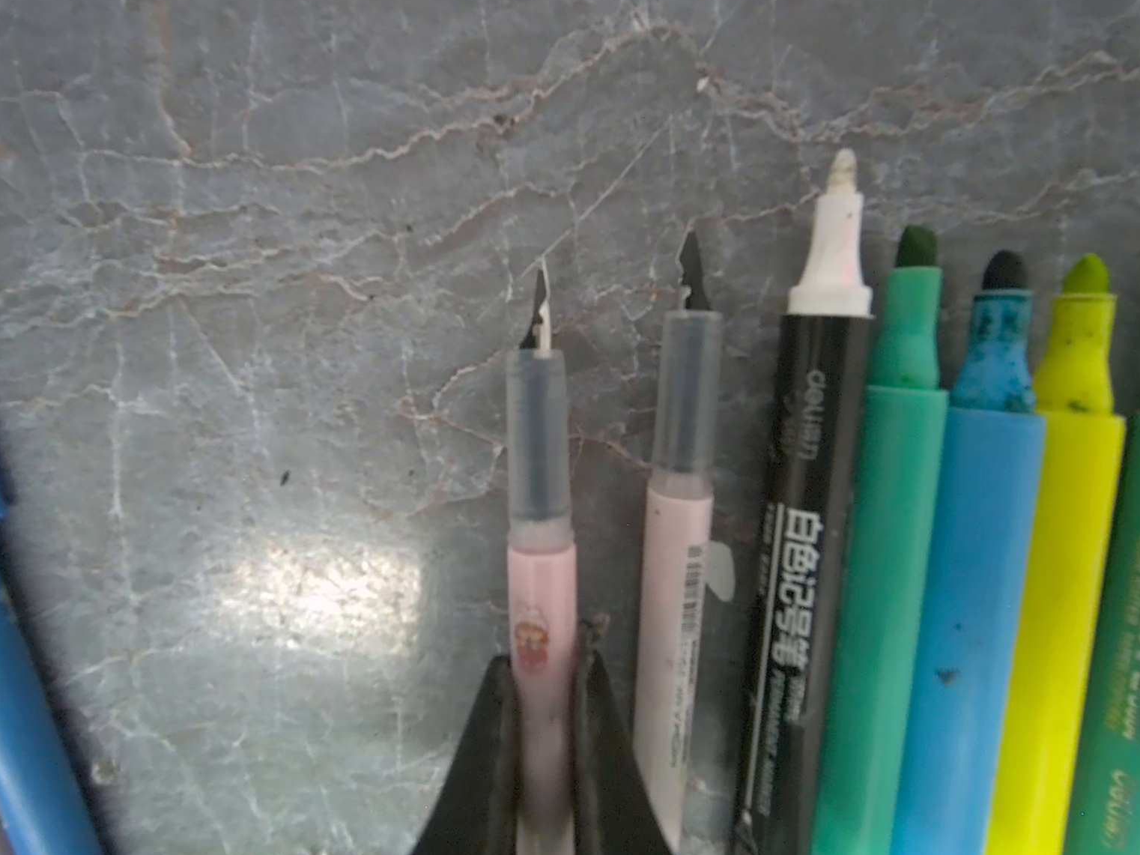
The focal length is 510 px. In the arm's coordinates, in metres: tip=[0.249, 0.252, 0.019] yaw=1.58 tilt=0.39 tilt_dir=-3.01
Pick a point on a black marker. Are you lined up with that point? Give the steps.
Black marker: at (810, 525)
Going straight down, the gripper lands at: (539, 654)
Gap right in the image ≈ 0.047 m
Gap up in the image ≈ 0.031 m
Image right, in the arm's axes = (cos(yaw), sin(yaw)) = (cos(1.58), sin(1.58)) = (-0.009, 1.000)
Image up, in the arm's axes = (-sin(yaw), cos(yaw)) = (-1.000, -0.009)
Move = gap right × image right + gap up × image up = 0.047 × (-0.009, 1.000) + 0.031 × (-1.000, -0.009) = (-0.031, 0.047) m
Target = tip + move = (0.249, 0.252) + (-0.031, 0.047) = (0.218, 0.299) m
Length of the move = √((-0.031)² + 0.047²) = 0.056 m
Lined up (within 0.02 m)? 0.056 ≥ 0.02, so no
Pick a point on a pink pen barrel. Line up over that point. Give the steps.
Pink pen barrel: at (541, 557)
Going straight down, the gripper lands at: (539, 654)
Gap right in the image ≈ 0.001 m
Gap up in the image ≈ 0.027 m
Image right, in the arm's axes = (cos(yaw), sin(yaw)) = (cos(1.58), sin(1.58)) = (-0.009, 1.000)
Image up, in the arm's axes = (-sin(yaw), cos(yaw)) = (-1.000, -0.009)
Move = gap right × image right + gap up × image up = 0.001 × (-0.009, 1.000) + 0.027 × (-1.000, -0.009) = (-0.027, 0.001) m
Target = tip + move = (0.249, 0.252) + (-0.027, 0.001) = (0.222, 0.253) m
Length of the move = √((-0.027)² + 0.001²) = 0.027 m
Lined up before moving (within 0.02 m)? 0.027 ≥ 0.02, so no
